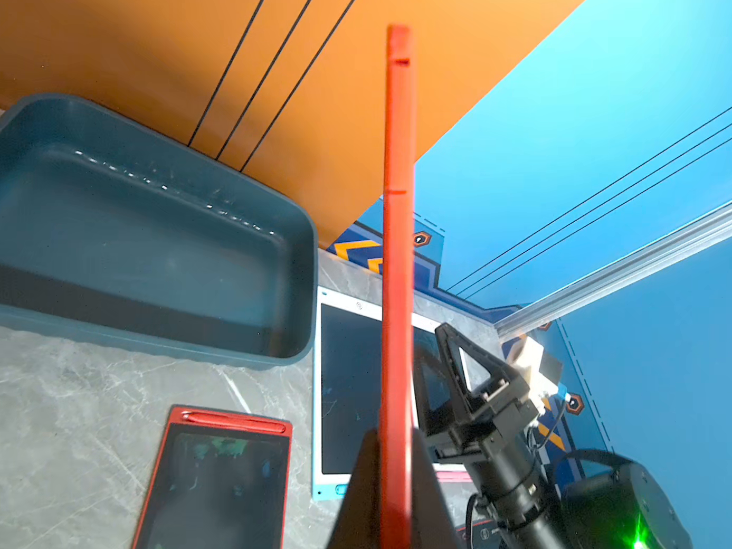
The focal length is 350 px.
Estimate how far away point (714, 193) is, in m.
0.688
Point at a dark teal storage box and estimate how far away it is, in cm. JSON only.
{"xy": [90, 233], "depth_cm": 40.3}
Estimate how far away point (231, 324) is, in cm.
46.5
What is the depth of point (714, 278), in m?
0.716
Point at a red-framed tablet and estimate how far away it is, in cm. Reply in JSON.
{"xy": [213, 512], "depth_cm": 35.8}
